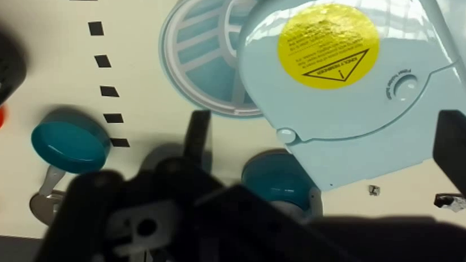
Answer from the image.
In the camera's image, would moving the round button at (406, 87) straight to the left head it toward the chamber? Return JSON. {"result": "yes"}
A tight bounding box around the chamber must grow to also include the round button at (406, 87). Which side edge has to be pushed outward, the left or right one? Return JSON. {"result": "right"}
